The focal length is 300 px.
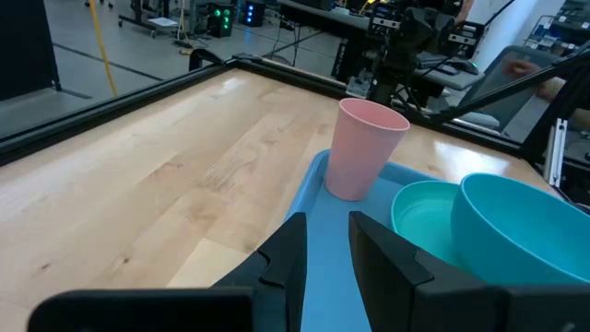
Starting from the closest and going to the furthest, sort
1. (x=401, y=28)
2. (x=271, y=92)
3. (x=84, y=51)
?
1. (x=401, y=28)
2. (x=271, y=92)
3. (x=84, y=51)

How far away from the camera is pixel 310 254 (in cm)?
28.7

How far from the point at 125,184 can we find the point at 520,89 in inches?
30.06

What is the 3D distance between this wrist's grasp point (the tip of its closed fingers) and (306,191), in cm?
22.8

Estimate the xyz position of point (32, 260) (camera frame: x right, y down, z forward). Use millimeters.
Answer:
(-195, 67, 217)

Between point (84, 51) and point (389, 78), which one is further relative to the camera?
point (84, 51)

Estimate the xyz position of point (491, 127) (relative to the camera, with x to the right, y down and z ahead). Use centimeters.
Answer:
(97.3, -20.7, 148.2)

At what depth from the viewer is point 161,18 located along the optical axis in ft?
14.574

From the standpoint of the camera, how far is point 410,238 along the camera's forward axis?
332 millimetres

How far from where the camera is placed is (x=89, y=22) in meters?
3.866

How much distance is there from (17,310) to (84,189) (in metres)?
0.123

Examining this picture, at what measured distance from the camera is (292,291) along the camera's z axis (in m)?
0.066

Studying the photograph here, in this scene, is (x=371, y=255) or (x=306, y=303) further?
(x=306, y=303)

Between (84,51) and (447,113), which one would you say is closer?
(447,113)

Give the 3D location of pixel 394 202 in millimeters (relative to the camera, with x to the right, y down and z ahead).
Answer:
(107, 37, 331)

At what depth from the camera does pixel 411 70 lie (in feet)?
2.195

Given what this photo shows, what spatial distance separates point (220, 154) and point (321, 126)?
0.226m

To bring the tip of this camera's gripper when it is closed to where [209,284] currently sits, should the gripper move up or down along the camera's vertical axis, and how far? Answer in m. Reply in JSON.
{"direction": "down", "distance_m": 0.073}

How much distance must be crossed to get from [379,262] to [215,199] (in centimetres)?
26.9

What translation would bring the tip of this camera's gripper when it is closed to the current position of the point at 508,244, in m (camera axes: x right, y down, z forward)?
(0.151, 0.039, 0.116)

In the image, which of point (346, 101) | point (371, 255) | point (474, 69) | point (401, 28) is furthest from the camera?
point (474, 69)

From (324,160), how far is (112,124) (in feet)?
0.943

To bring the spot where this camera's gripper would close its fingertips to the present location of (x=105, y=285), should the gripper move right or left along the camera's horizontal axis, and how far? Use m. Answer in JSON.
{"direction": "left", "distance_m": 0.150}

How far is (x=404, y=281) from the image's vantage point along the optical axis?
6.2 cm

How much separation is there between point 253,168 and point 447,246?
0.817 ft

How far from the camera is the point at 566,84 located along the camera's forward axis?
24.42 inches

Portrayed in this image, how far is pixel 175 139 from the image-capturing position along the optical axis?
39.9 centimetres
